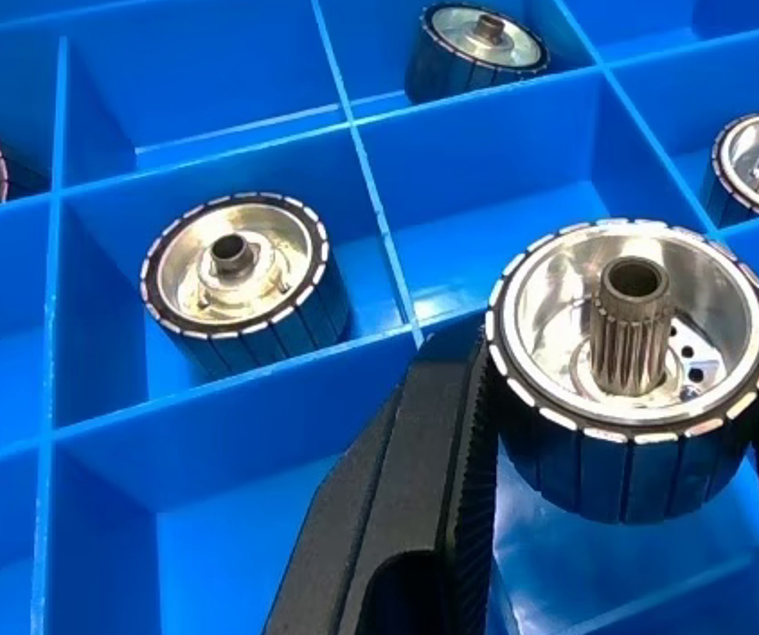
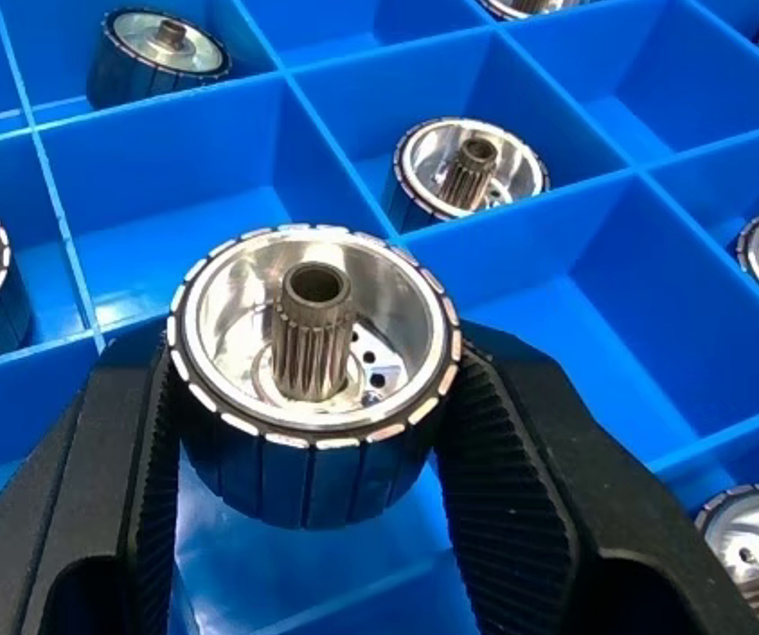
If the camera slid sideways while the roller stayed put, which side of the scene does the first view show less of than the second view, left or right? right
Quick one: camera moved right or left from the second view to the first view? left
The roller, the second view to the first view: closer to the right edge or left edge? right edge
